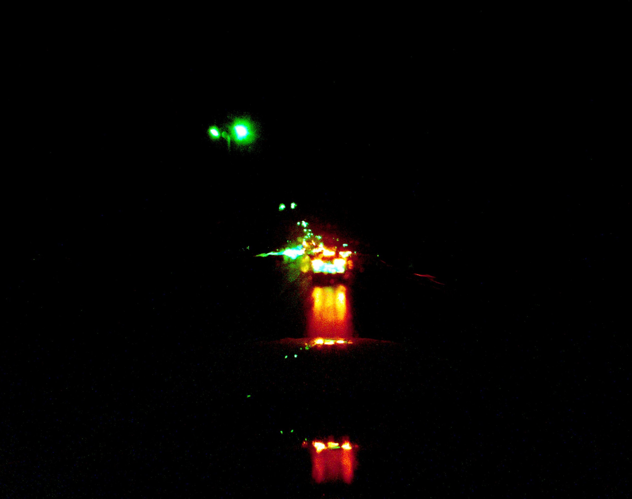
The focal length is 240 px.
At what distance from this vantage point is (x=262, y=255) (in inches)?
1032

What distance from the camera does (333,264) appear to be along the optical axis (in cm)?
1159

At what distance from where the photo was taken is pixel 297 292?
847cm

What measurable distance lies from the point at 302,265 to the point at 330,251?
65.7m

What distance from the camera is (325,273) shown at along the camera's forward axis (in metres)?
11.6

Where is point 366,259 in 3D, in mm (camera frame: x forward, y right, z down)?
(30946, 6000, 1445)

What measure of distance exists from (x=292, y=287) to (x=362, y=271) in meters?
7.69

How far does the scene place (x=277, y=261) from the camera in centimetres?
3062

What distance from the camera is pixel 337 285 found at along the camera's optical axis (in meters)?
11.5

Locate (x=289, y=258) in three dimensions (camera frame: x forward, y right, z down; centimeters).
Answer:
(4062, -534, 170)

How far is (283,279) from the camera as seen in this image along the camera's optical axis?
1241cm

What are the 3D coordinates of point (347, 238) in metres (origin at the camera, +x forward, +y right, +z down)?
(73.90, 8.57, -2.98)

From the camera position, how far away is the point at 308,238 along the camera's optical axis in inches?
3047

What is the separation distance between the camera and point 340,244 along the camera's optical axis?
74.1 metres
